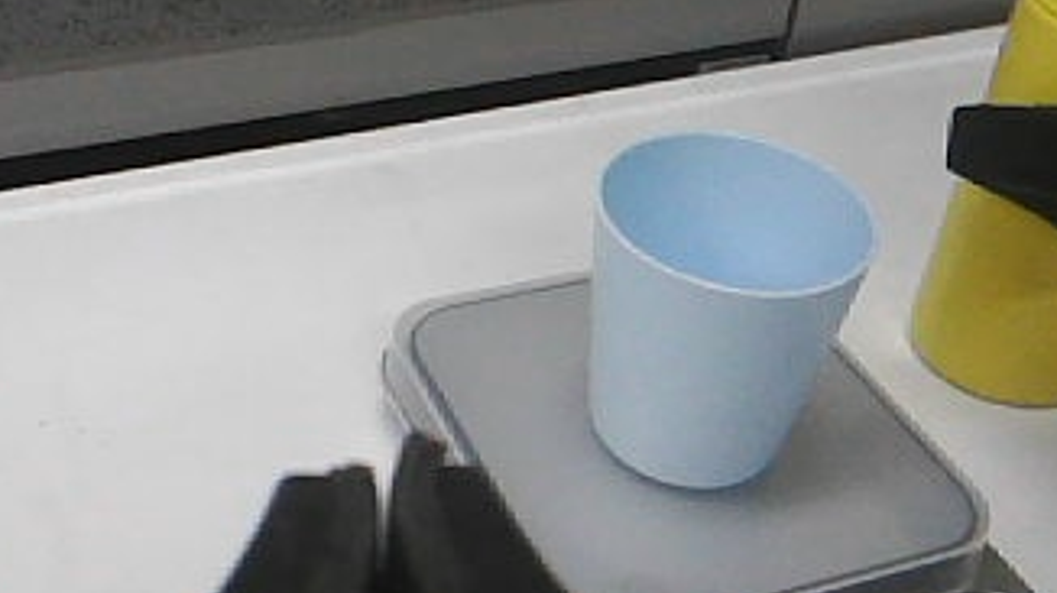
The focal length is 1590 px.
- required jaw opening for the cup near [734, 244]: 7 centimeters.
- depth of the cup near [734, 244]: 46 centimeters.
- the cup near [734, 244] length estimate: 10 centimeters.
